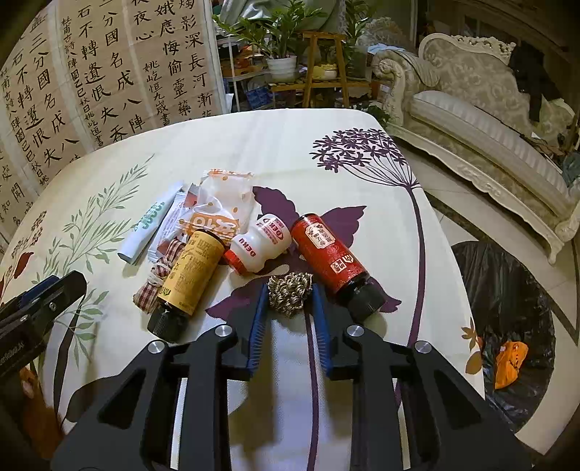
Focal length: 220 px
> Find the real distance, not the image one, between the white tube located at column 149, row 228 and the orange snack wrapper located at column 221, row 203. Give it in inches. Number only.
2.7
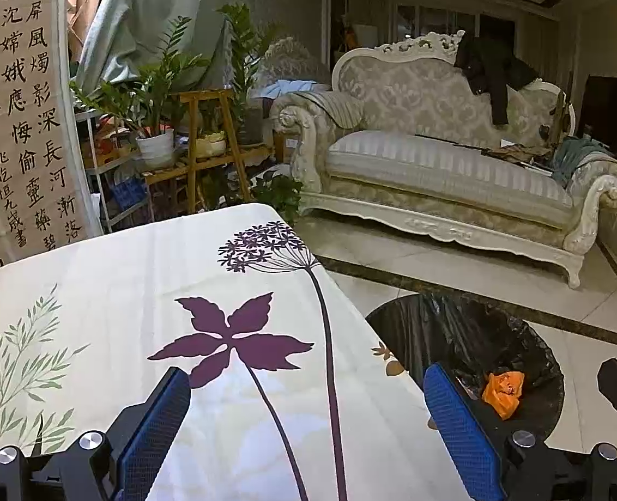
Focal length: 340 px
> Find the real distance, not the image one, between the spot at column 346, row 111 and the flowered tablecloth located at column 139, row 298. Give it in inches. Number only.
69.7
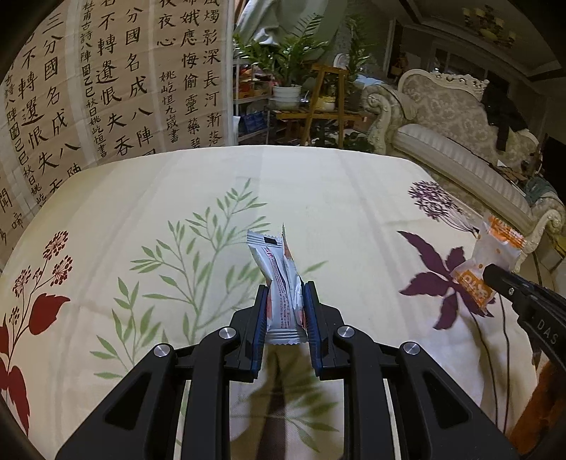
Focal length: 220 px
> Find the real distance, not the image one, between the silver wrapper located at column 278, row 280 and the table located at column 318, row 198. Give it in inches. Number only.
6.0
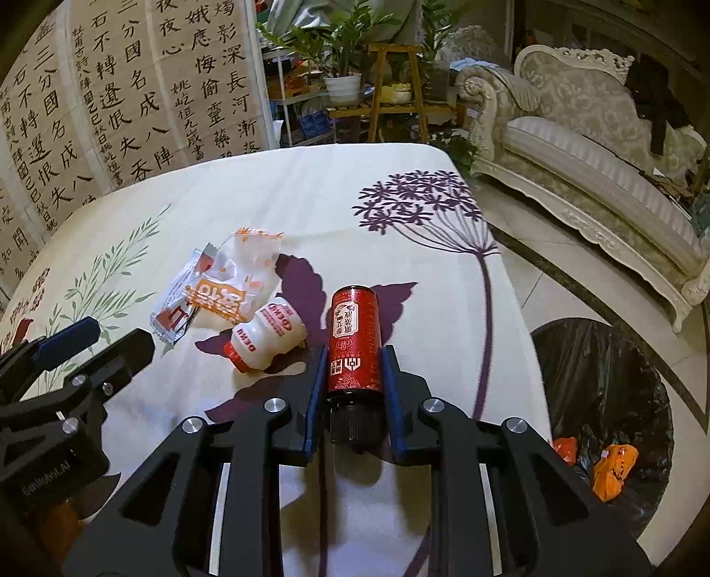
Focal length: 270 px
> Find the real distance, not the image one, between the red bottle located at column 355, row 340 and the small white bottle located at column 266, row 340. Give it in inches. Number only.
1.6
